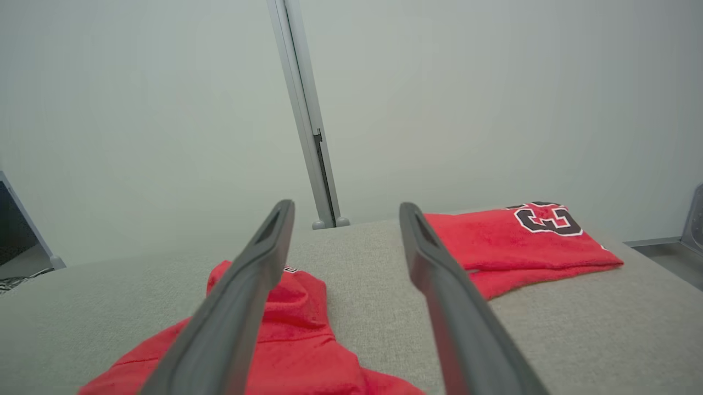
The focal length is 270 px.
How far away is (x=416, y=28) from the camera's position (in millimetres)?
606

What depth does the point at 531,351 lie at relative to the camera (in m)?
0.218

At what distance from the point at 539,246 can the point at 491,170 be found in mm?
444

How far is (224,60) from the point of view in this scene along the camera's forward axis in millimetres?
651

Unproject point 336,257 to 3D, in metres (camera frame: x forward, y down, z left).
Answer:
(0.390, 0.092, 0.019)

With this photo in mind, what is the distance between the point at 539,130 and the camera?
67.1 cm

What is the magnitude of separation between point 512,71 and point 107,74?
1014 millimetres

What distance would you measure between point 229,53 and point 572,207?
990mm

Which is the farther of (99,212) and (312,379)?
(99,212)

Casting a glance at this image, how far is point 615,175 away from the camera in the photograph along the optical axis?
27.47 inches

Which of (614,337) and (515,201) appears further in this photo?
(515,201)

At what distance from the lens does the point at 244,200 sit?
2.588ft

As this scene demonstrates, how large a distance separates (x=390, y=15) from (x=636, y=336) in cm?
66.7

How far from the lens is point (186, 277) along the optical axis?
1.336ft

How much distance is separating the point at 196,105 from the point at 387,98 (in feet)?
1.608

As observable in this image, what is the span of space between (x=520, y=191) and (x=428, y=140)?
298 millimetres

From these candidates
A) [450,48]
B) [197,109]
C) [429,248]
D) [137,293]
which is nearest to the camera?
[429,248]

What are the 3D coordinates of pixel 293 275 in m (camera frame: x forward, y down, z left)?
(0.255, 0.077, 0.054)

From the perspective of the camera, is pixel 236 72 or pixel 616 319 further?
pixel 236 72

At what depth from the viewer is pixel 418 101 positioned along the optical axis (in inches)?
26.15

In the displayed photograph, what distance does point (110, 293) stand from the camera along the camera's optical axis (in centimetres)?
40.2

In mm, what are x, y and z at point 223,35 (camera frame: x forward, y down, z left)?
(631, -373, 300)

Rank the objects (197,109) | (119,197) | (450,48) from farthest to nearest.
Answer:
(119,197)
(197,109)
(450,48)
